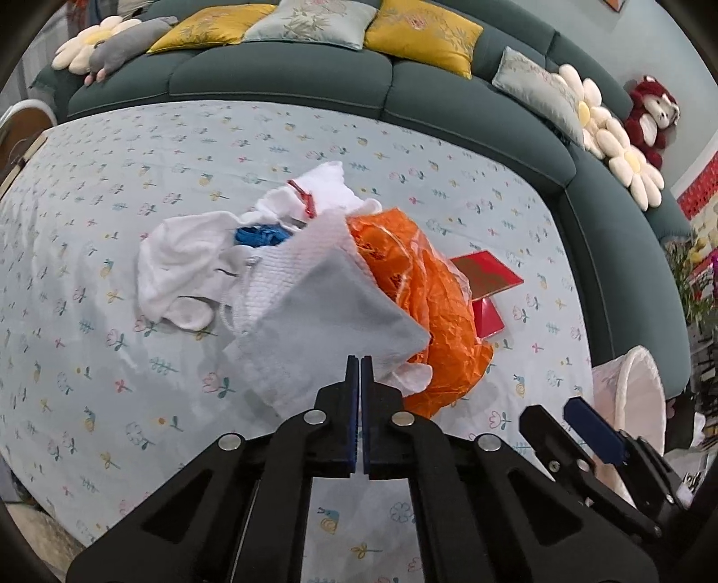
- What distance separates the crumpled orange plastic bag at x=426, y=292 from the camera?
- 153 millimetres
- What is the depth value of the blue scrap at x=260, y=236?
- 197 millimetres
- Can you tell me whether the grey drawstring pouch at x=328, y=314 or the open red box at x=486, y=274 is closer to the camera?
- the grey drawstring pouch
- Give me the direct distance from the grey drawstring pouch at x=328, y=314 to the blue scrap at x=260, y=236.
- 92 millimetres
